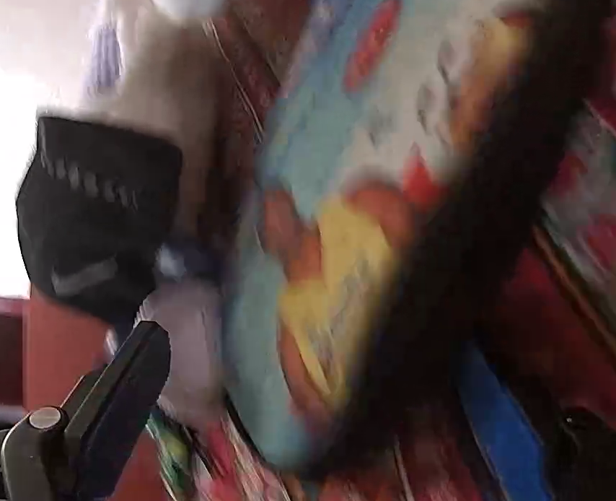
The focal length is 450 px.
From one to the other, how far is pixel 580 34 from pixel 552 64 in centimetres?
1.2

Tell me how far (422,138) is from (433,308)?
1.52 inches

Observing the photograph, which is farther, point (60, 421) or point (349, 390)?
point (349, 390)

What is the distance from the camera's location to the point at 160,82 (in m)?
0.214

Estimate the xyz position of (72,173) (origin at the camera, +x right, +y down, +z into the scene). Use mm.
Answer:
(-110, -34, 184)

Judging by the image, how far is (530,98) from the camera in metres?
0.076

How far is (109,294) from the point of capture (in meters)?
0.214

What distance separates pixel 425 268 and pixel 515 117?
37 mm

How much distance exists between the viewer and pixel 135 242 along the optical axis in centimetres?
20.2

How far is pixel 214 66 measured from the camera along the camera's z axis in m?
0.248

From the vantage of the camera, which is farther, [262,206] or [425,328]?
[262,206]

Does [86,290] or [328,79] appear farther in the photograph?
[86,290]

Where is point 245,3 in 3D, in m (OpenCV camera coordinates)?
(-0.040, -0.155, 0.247)

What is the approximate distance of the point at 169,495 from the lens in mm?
324

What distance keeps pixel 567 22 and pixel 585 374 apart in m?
0.073

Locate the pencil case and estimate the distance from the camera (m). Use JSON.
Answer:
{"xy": [404, 132], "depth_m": 0.094}

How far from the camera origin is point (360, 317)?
102 millimetres

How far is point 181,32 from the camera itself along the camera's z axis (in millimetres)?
214
